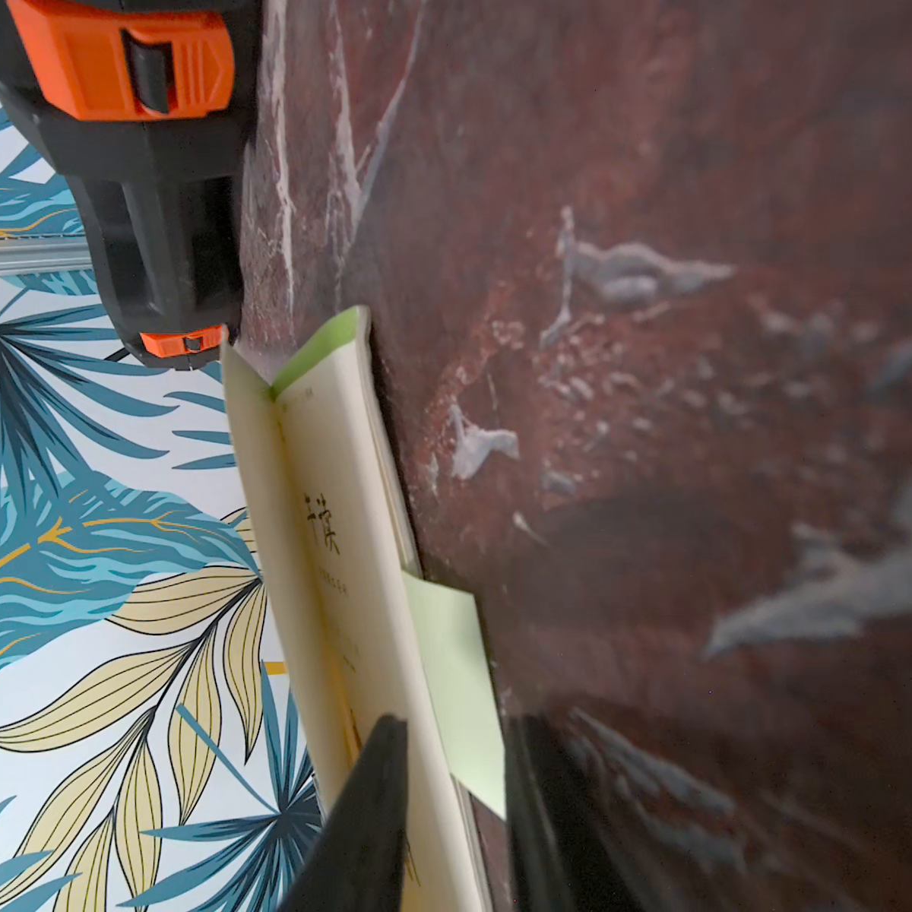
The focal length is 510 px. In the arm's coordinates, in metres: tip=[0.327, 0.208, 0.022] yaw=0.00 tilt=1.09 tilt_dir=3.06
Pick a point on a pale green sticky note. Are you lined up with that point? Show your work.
Pale green sticky note: at (447, 625)
Going straight down, the gripper lands at: (515, 712)
Error right in the image ≈ -0.023 m
Error up in the image ≈ 0.004 m
Image right, in the arm's axes = (cos(yaw), sin(yaw)) = (cos(0.00), sin(0.00)) = (1.000, 0.000)
Image up, in the arm's axes = (-sin(yaw), cos(yaw)) = (0.000, 1.000)
Move = error right * image right + error up * image up = -0.023 * (1.000, 0.000) + 0.004 * (0.000, 1.000) = (-0.023, 0.004) m
Goal = tip + move = (0.327, 0.208) + (-0.023, 0.004) = (0.304, 0.212) m
Length of the move = sqrt((-0.023)^2 + 0.004^2) = 0.023 m
Lined up (within 0.02 m)? 0.023 >= 0.02, so no
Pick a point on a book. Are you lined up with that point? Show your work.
Book: at (351, 479)
Going straight down, the gripper lands at: (515, 712)
Error right in the image ≈ -0.062 m
Error up in the image ≈ 0.023 m
Image right, in the arm's axes = (cos(yaw), sin(yaw)) = (cos(0.00), sin(0.00)) = (1.000, 0.000)
Image up, in the arm's axes = (-sin(yaw), cos(yaw)) = (0.000, 1.000)
Move = error right * image right + error up * image up = -0.062 * (1.000, 0.000) + 0.023 * (0.000, 1.000) = (-0.062, 0.023) m
Goal = tip + move = (0.327, 0.208) + (-0.062, 0.023) = (0.265, 0.231) m
Length of the move = sqrt((-0.062)^2 + 0.023^2) = 0.066 m
Lined up (within 0.02 m)? 0.066 >= 0.02, so no
